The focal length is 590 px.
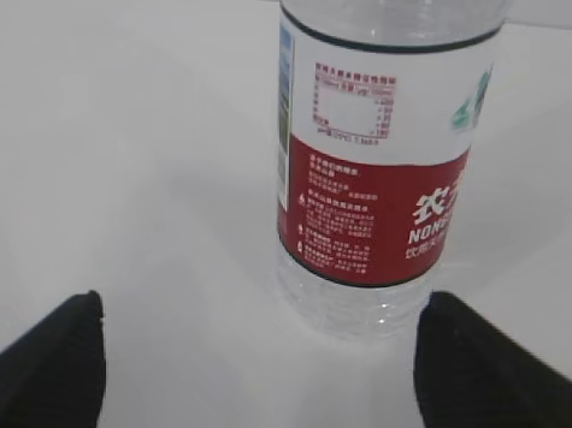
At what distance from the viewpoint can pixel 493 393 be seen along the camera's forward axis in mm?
89

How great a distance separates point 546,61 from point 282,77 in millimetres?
275

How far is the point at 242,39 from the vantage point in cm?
41.9

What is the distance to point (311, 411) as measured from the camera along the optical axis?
0.211 m

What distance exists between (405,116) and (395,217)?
0.037 meters

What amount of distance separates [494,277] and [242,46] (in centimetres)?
24.2

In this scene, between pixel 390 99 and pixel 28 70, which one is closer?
pixel 390 99

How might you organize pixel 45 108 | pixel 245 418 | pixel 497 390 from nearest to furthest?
pixel 497 390, pixel 245 418, pixel 45 108

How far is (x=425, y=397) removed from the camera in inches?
4.61

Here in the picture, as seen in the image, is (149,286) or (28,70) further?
(28,70)

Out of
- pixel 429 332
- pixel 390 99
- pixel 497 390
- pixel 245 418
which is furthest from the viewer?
pixel 245 418

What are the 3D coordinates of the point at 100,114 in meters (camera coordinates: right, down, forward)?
(-0.111, -0.059, 0.349)

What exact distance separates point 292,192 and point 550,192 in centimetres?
16.0

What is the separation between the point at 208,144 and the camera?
0.328 metres

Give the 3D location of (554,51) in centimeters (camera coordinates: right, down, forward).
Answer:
(17.9, -10.9, 40.0)

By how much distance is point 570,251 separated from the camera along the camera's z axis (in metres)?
0.267

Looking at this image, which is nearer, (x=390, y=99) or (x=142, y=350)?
(x=390, y=99)

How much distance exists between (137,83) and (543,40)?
0.277 m

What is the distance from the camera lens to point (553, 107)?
351 millimetres

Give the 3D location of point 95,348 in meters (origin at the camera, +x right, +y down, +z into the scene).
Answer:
(-0.036, 0.025, 0.112)

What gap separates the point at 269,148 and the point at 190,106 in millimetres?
65

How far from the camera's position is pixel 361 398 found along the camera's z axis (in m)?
0.215

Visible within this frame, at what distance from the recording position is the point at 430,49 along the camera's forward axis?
0.146 meters
